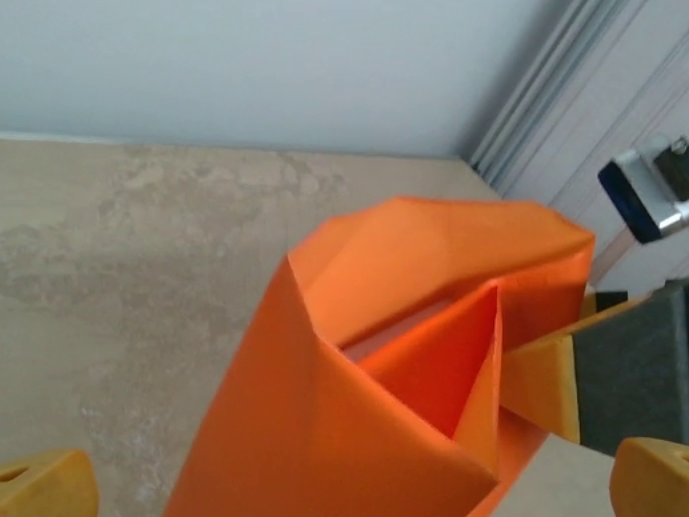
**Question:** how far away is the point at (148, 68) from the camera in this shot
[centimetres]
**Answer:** 53.5 cm

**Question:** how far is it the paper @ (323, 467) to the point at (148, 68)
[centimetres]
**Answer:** 52.7 cm

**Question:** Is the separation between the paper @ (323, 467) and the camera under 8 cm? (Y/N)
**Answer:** N

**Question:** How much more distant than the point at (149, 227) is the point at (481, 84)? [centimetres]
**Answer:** 41.1 cm

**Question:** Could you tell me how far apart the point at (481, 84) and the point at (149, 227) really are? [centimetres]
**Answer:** 61.4 cm

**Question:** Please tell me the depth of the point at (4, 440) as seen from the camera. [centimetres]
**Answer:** 26.4 cm

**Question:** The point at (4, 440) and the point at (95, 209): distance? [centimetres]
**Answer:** 20.4 cm

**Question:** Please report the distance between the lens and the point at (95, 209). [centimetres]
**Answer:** 41.7 cm

